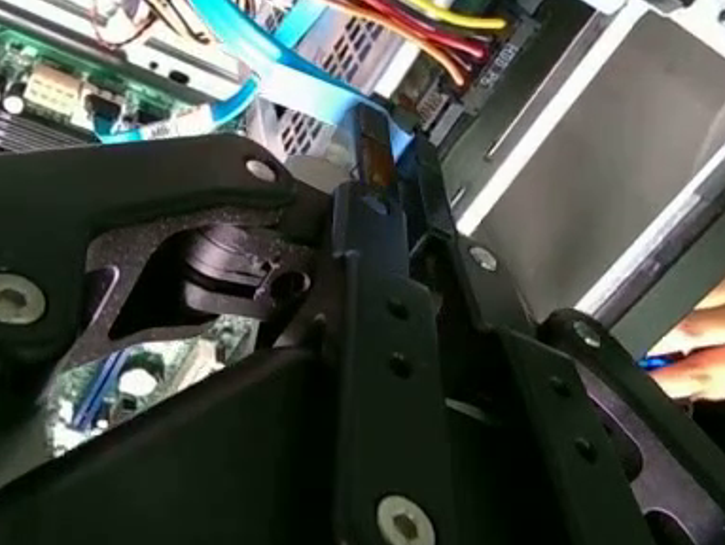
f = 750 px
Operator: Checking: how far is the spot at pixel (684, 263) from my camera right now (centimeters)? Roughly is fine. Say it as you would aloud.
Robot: twenty centimetres
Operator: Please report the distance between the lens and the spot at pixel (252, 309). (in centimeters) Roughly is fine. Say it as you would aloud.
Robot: eleven centimetres
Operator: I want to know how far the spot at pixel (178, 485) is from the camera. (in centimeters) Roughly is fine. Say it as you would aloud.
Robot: seven centimetres
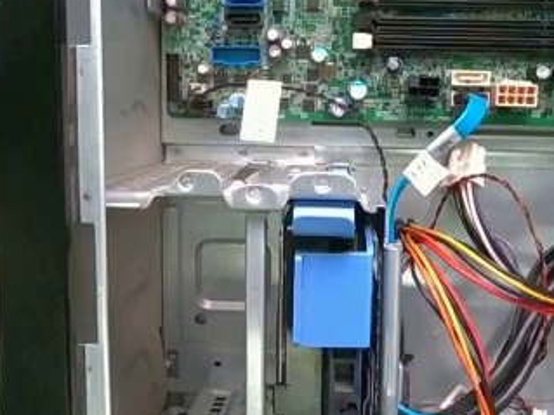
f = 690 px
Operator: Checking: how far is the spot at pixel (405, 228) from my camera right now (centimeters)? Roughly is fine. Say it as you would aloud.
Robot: twenty-nine centimetres
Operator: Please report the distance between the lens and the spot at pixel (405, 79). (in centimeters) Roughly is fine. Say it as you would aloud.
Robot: thirty-one centimetres
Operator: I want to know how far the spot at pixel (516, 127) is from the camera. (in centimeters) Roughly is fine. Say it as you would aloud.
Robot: thirty-one centimetres
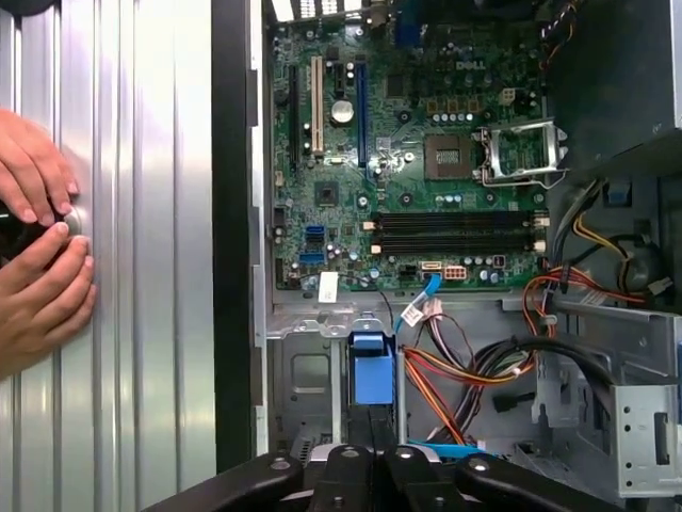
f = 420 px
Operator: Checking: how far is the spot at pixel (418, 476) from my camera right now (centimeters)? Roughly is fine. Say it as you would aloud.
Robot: ten centimetres
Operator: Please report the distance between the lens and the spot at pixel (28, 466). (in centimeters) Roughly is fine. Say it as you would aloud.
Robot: forty centimetres
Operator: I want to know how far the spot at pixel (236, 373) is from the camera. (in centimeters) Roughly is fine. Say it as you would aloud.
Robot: twenty-two centimetres
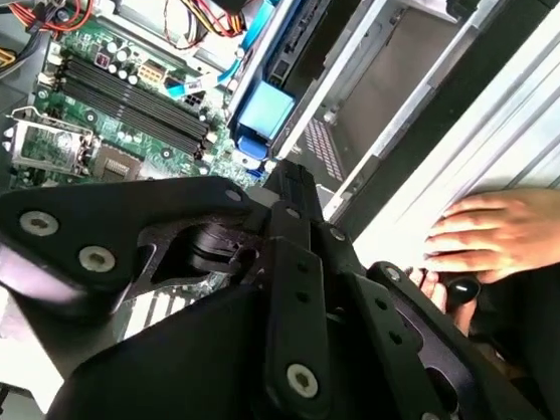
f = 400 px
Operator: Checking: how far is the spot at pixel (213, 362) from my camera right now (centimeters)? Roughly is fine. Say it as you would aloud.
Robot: seven centimetres
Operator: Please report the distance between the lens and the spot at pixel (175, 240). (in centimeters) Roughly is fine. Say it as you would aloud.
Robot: eleven centimetres
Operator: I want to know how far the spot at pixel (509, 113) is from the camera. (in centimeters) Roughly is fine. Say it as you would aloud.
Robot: thirty-nine centimetres
